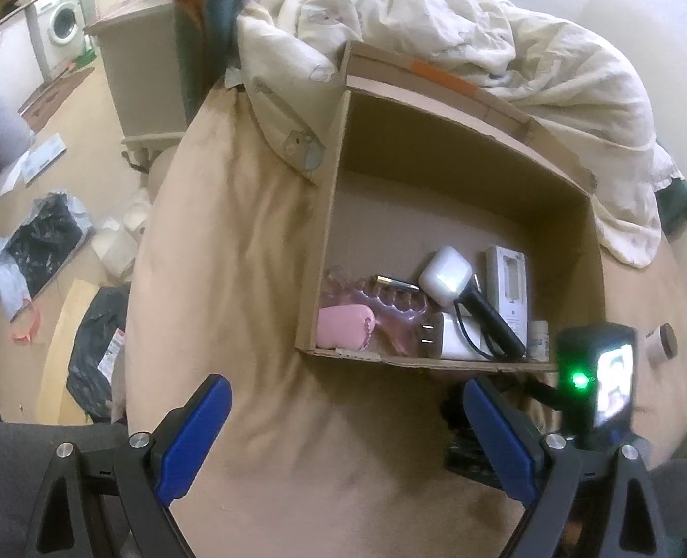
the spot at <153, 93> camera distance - 23 in
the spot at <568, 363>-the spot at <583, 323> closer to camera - The spot at <568, 363>
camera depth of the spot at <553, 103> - 15 in
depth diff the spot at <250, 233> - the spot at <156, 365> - 3 in
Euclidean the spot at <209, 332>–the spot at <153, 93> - 31 in
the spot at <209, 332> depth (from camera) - 9 in
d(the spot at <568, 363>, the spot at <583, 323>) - 7 in
